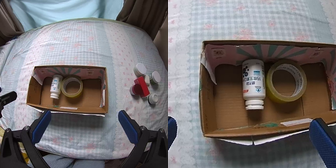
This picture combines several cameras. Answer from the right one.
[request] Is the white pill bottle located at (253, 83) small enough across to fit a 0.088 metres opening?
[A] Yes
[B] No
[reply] [A] Yes
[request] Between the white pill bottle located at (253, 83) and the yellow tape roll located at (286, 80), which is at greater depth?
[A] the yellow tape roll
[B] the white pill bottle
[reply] [A] the yellow tape roll
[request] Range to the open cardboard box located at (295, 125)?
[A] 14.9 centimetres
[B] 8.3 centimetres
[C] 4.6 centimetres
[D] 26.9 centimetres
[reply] [D] 26.9 centimetres
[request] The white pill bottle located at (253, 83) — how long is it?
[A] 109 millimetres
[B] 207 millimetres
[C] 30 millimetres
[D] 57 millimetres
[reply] [A] 109 millimetres
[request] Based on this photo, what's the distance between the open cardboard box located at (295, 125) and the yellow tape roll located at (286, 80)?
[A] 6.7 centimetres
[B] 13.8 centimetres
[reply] [B] 13.8 centimetres
